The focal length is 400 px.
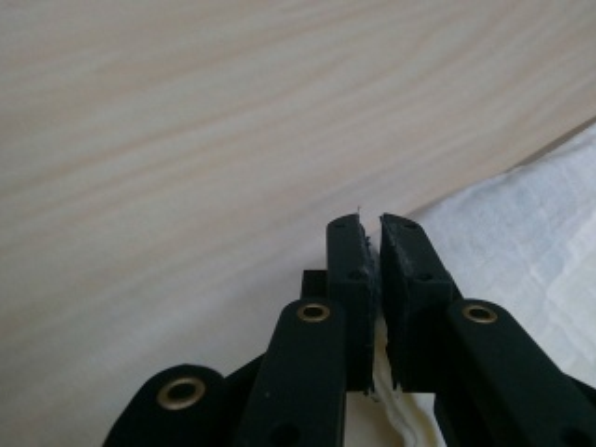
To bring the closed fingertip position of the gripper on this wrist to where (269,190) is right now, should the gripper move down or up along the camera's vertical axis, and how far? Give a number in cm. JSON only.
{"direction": "up", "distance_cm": 1.9}

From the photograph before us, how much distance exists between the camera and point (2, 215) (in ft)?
0.499

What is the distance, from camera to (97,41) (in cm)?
20.3

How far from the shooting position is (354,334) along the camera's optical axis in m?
0.078

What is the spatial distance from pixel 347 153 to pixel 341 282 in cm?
10.1

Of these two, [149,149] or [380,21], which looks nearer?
[149,149]

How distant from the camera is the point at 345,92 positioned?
7.46 inches

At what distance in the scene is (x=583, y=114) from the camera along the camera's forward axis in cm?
18.7

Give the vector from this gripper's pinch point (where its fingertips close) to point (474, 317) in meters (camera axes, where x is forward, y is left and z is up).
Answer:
(-0.040, -0.011, -0.011)

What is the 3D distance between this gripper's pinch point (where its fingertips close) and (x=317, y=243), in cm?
3.9

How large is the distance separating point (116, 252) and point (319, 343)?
10.5cm

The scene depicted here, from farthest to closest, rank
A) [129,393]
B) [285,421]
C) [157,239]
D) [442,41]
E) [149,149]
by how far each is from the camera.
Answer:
[442,41] → [149,149] → [157,239] → [129,393] → [285,421]

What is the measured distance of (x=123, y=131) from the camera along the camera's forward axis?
17.3 cm

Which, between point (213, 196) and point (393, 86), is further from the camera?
point (393, 86)

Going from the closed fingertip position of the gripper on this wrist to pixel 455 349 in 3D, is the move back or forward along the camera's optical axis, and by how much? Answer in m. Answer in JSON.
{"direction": "back", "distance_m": 0.046}

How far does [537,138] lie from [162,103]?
0.561 feet

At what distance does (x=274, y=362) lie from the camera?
61 millimetres

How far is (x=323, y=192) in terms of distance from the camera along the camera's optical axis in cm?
15.9

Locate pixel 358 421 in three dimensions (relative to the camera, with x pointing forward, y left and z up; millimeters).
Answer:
(95, -15, -47)

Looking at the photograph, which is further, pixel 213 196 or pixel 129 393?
pixel 213 196

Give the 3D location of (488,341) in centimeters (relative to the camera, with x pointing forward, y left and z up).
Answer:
(6.2, -3.1, -1.9)

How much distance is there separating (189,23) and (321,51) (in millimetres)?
70

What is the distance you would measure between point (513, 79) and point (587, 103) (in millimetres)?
39

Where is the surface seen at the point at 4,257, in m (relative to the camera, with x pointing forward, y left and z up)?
(0.143, 0.098, -0.012)

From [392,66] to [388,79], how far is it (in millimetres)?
11

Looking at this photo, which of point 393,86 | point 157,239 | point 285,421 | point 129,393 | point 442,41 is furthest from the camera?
point 442,41

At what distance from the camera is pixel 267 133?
0.175 metres
